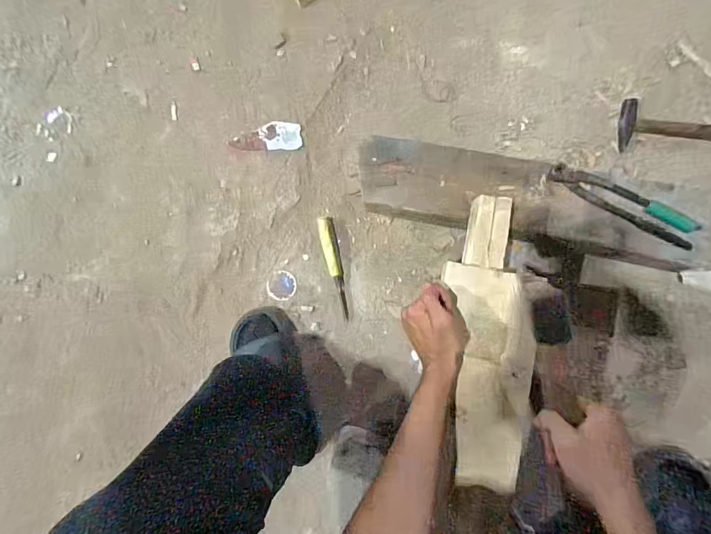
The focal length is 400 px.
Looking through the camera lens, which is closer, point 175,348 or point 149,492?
point 149,492

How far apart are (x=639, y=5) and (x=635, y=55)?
0.095 meters

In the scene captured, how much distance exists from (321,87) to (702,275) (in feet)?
2.318

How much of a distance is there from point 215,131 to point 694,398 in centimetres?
92.5

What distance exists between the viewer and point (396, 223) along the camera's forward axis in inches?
28.53

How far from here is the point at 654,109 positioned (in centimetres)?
71.3

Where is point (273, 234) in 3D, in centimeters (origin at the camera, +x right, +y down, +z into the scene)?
(-15.4, -6.0, 73.6)

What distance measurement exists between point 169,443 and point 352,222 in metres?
0.483

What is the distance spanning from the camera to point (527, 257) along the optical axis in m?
0.703

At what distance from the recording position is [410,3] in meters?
0.761

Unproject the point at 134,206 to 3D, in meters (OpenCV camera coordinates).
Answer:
(-0.440, -0.121, 0.779)

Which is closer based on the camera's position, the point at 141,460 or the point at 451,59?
the point at 141,460

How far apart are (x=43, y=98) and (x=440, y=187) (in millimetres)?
849

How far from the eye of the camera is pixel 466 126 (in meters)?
0.735

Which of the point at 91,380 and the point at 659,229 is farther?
the point at 91,380

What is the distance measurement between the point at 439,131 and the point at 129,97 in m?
0.624

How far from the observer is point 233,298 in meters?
0.733

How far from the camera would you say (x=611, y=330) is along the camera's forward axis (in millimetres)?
677

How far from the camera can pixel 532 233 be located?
649 millimetres

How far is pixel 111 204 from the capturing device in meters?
0.788

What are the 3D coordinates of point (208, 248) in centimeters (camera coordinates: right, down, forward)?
(-27.8, -3.5, 74.7)

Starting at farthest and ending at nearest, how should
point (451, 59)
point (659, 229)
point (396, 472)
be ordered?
point (451, 59), point (659, 229), point (396, 472)

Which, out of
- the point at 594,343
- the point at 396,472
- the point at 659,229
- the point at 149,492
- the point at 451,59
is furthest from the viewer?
the point at 451,59
